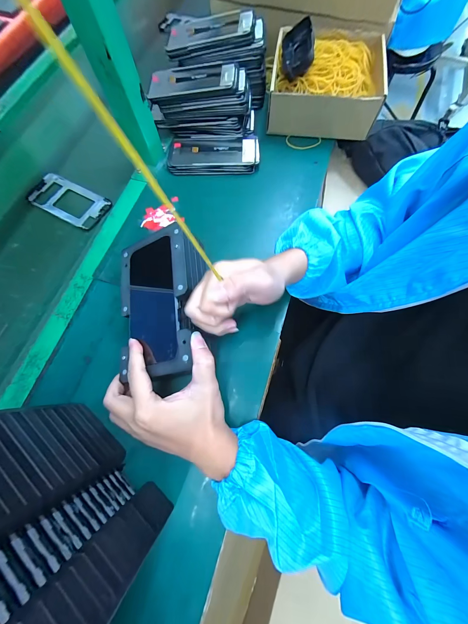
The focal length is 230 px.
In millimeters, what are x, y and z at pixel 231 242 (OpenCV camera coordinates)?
(-4, -122, 405)

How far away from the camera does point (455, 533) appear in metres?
0.167

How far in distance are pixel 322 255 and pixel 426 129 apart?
374 millimetres

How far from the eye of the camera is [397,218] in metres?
0.276

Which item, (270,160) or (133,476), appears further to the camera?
(270,160)

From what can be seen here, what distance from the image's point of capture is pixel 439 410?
187 mm

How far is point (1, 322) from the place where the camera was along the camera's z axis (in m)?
0.370

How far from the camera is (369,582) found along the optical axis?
20.6 centimetres

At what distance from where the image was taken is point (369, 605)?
0.204 m

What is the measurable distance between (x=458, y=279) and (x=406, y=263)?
0.194 ft

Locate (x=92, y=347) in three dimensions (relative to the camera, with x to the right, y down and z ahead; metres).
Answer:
(-0.208, 0.052, 0.341)

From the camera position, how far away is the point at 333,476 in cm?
25.0

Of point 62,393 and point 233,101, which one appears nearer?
point 62,393

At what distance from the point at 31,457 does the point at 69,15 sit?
1.569ft

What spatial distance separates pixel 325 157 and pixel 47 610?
616mm

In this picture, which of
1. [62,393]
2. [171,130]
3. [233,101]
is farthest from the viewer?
[171,130]

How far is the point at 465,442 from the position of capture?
0.146 m

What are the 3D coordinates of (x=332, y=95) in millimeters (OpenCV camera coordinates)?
(169, -374, 400)

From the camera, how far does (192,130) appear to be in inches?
17.69

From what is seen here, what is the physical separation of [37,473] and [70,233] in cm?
38.4

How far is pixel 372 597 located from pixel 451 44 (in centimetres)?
282.8

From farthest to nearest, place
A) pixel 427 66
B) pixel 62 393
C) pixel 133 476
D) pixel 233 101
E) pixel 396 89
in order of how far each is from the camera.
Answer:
pixel 396 89 > pixel 427 66 > pixel 233 101 > pixel 62 393 > pixel 133 476
